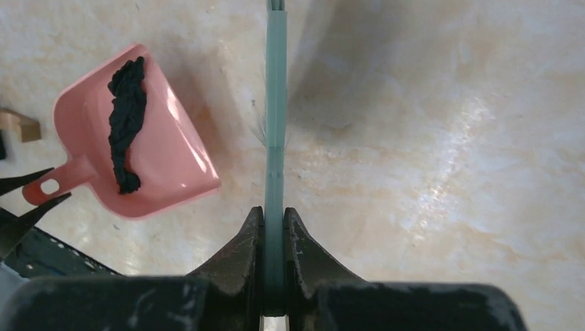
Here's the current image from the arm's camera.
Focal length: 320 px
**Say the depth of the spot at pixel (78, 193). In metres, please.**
approx. 0.441 m

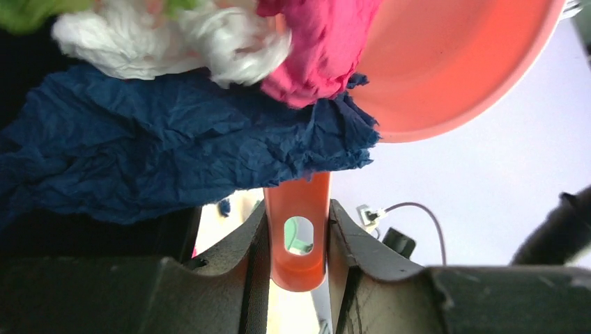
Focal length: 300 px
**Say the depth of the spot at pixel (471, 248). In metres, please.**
approx. 0.876 m

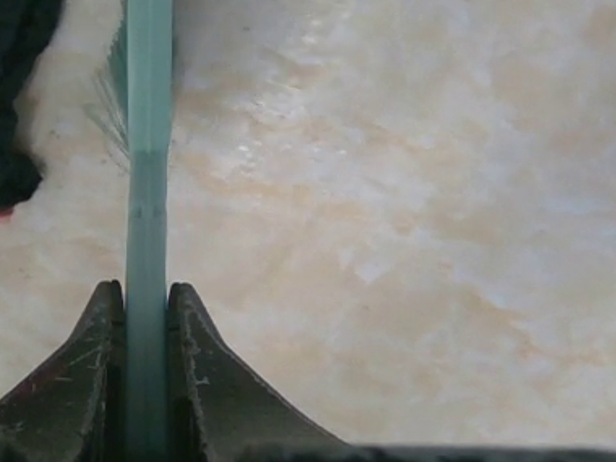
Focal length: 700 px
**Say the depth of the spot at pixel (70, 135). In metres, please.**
approx. 0.284 m

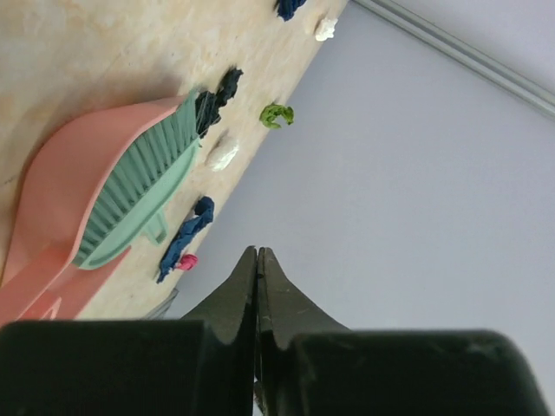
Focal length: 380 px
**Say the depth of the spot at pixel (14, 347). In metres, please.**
approx. 0.031 m

